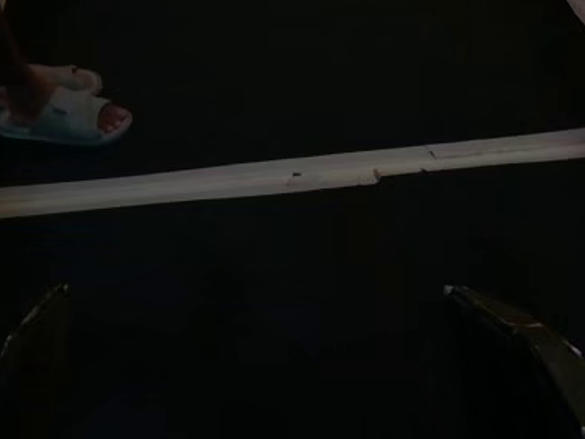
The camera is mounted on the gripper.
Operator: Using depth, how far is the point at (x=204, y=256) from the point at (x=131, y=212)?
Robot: 15.1 cm
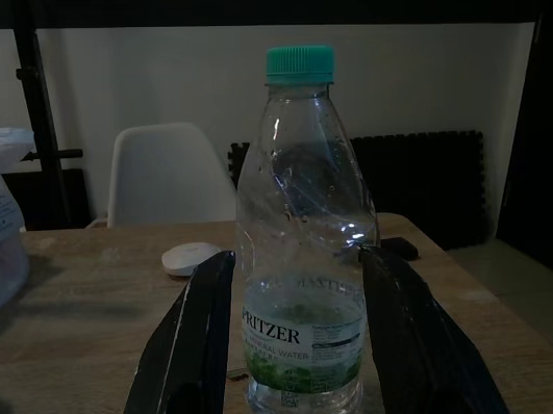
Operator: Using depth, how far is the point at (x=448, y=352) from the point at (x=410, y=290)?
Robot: 1.5 cm
